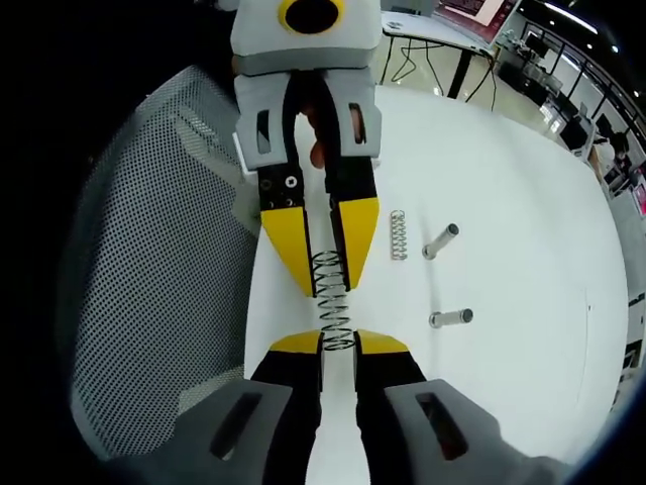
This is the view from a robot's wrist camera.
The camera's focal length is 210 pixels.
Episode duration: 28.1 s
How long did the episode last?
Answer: The episode lasted 28.1 seconds.
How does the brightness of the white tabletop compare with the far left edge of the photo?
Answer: The tabletop is bright, the left edge very dark
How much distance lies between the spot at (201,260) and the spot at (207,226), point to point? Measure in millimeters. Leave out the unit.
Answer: 34
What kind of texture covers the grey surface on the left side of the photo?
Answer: A fine mesh of small holes
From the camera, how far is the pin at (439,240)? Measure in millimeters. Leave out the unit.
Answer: 180
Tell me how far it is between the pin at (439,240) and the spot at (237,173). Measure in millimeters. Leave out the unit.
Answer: 230
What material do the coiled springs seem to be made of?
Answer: Metal wire
